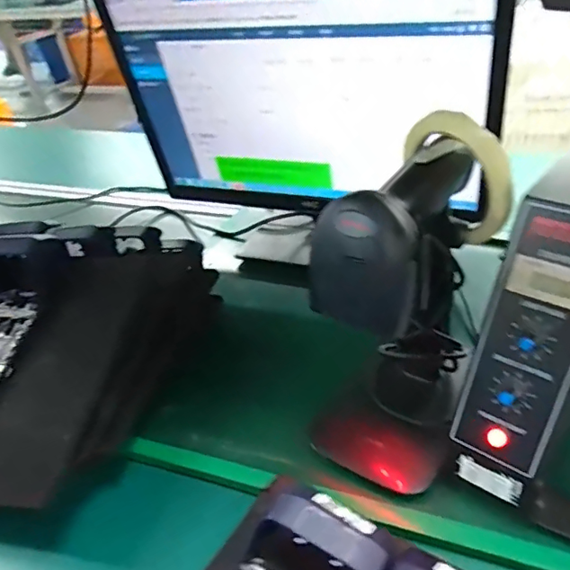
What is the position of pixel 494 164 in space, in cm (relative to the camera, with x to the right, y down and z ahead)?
(14.1, -8.0, 35.5)

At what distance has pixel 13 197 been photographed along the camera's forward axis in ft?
3.277

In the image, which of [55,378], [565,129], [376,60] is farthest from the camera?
[565,129]

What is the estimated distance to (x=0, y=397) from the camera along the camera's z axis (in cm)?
46.2

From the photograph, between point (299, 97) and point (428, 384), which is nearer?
point (428, 384)

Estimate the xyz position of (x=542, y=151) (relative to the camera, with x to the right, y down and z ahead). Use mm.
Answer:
(594, -305, 1207)

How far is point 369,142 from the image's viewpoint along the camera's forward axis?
0.608m

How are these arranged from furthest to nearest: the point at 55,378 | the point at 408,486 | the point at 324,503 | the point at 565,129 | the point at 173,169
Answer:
1. the point at 565,129
2. the point at 173,169
3. the point at 55,378
4. the point at 408,486
5. the point at 324,503

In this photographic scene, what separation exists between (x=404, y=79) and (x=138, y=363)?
0.384 metres

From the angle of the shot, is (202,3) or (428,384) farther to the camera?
(202,3)

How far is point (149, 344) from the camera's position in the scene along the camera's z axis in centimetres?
51.9

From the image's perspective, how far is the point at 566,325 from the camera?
0.319m

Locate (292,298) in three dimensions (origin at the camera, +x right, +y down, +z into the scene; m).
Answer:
(0.011, 0.019, 0.666)

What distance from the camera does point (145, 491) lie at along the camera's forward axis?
18.07 inches

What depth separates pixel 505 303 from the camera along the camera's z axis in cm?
33.9

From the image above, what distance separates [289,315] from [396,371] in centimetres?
20.0

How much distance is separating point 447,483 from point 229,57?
1.529ft

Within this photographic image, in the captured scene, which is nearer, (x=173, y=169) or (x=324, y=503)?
(x=324, y=503)

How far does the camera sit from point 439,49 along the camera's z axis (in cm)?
52.2

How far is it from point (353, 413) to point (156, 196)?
58.7 cm

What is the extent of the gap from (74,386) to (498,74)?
466mm

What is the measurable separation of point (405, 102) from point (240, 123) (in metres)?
0.191

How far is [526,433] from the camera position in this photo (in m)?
0.342
